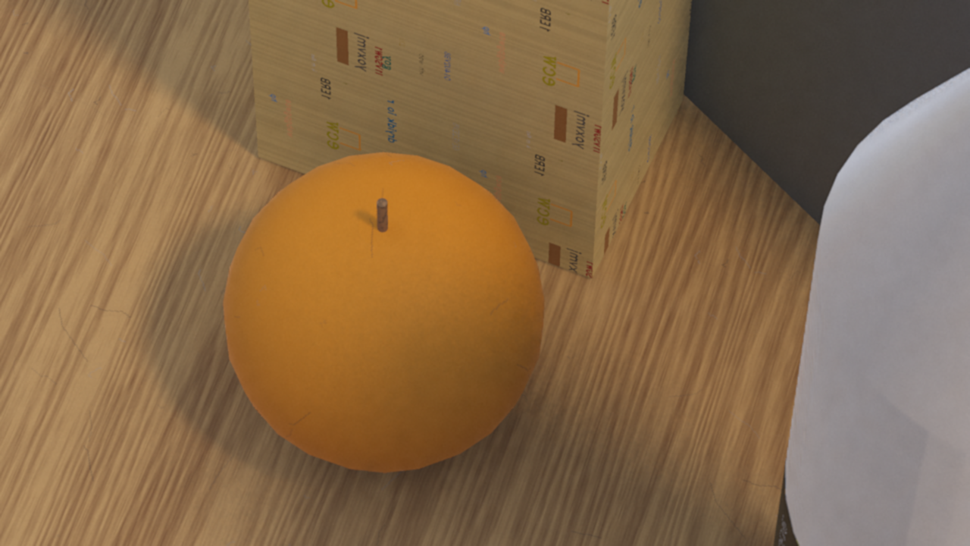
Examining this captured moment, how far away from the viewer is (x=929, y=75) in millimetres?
895

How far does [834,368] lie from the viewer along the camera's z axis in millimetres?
692

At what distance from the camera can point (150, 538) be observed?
92.7cm

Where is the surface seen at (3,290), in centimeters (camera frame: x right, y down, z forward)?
(-12.1, 0.4, 96.7)

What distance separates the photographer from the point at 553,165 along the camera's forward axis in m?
0.94

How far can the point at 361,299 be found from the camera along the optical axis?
88.6cm

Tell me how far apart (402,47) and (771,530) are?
14.6cm

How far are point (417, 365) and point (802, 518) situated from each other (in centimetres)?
16.6

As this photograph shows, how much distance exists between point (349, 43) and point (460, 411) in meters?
0.10

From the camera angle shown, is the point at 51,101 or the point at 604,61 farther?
the point at 51,101

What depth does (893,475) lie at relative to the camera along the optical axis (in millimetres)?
692

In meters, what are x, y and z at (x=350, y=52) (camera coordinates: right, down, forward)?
(-0.033, -0.053, 0.936)

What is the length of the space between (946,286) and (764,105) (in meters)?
0.31

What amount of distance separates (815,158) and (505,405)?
111 mm

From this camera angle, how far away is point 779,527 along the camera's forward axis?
76.9cm

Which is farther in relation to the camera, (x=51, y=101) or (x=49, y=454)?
(x=51, y=101)

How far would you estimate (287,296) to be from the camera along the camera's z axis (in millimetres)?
891

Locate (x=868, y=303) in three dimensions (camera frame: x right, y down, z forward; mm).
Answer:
(67, 5, 677)

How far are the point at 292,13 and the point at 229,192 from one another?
2.73 inches

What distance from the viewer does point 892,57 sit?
0.90m
